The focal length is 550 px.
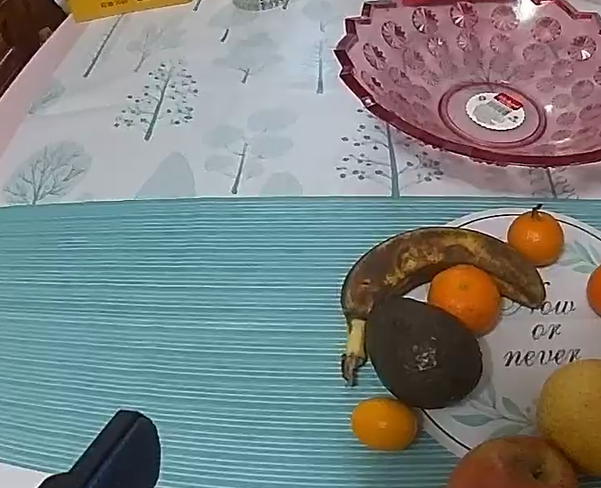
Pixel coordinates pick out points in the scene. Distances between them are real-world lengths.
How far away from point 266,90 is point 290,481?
366 millimetres

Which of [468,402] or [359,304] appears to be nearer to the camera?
[468,402]

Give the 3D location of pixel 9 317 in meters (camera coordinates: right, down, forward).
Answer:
(-0.237, 0.056, 0.394)

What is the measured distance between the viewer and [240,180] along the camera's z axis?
1.471ft

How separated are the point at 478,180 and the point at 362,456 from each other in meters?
0.238

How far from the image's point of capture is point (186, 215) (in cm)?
43.2

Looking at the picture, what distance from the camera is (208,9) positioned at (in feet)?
2.131

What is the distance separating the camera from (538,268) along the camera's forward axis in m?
0.361

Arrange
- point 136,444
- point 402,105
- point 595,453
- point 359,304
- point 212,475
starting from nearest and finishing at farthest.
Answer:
point 136,444 < point 595,453 < point 212,475 < point 359,304 < point 402,105

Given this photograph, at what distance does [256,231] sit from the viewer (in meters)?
0.414

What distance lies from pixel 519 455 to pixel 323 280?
18.4 centimetres

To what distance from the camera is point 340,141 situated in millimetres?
464

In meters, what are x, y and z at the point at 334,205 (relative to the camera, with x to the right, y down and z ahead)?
(0.026, -0.029, 0.420)

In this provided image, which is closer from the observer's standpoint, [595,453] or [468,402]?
[595,453]

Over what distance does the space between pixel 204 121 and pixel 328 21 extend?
0.670 ft

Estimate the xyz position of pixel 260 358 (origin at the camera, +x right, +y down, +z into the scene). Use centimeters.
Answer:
(-2.6, 7.4, 34.9)

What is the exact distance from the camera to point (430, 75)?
49.3 centimetres

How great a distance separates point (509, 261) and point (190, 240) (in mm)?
234

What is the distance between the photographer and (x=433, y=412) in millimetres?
310

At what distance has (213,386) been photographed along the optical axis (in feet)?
1.115

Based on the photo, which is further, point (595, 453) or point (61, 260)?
point (61, 260)

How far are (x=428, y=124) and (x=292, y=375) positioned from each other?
0.241 metres

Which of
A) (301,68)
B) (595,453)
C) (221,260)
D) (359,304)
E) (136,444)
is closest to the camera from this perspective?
(136,444)
